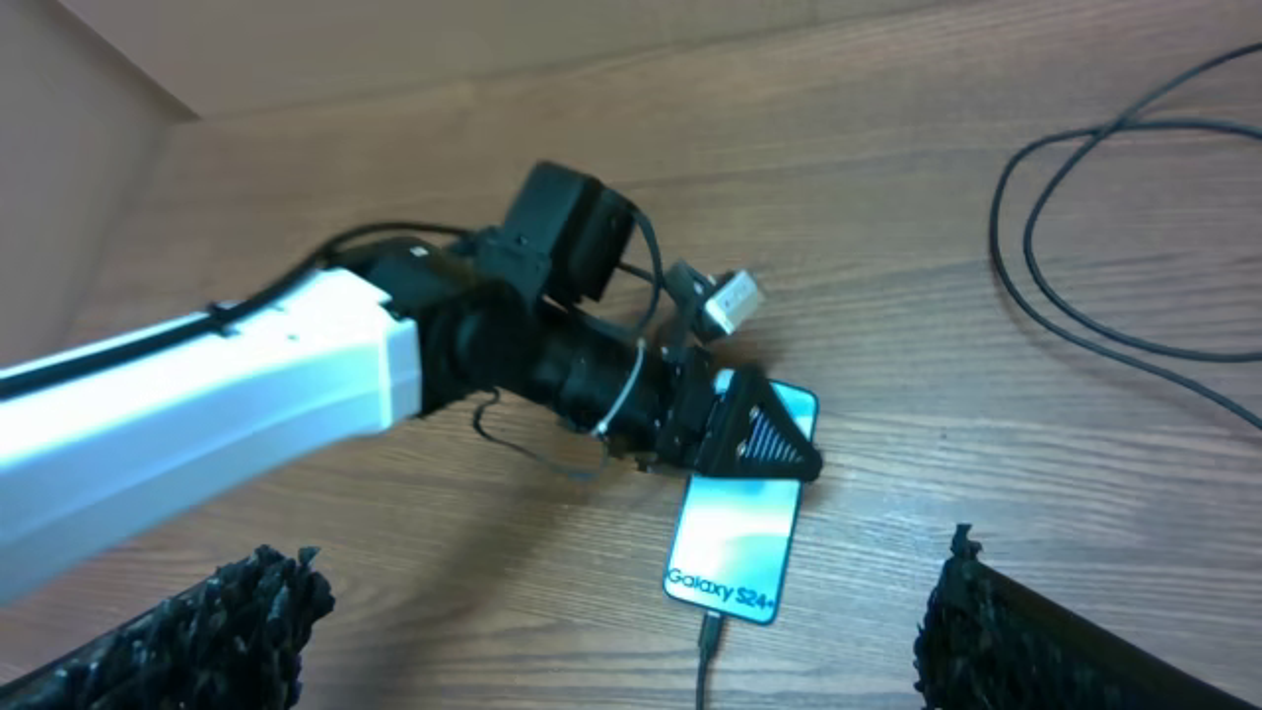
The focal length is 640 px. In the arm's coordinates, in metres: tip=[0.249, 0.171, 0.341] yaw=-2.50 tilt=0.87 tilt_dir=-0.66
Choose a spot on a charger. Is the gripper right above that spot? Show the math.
Charger: pixel (704, 641)
Spot straight below the gripper: (794, 615)
Offset right in the picture ≈ -0.058 m
Offset up in the picture ≈ -0.016 m
Picture right, in the arm's axes = (cos(yaw), sin(yaw)) = (cos(-2.50), sin(-2.50)) = (-0.801, -0.598)
Picture up, in the arm's axes = (-sin(yaw), cos(yaw)) = (0.598, -0.801)
Move = offset right × picture right + offset up × picture up = -0.058 × (-0.801, -0.598) + (-0.016) × (0.598, -0.801) = (0.037, 0.048) m
Goal = tip + move = (0.249, 0.171) + (0.037, 0.048) = (0.286, 0.219) m
Length of the move = √(0.037² + 0.048²) = 0.061 m
Lined up (within 0.02 m)? 0.061 ≥ 0.02, so no
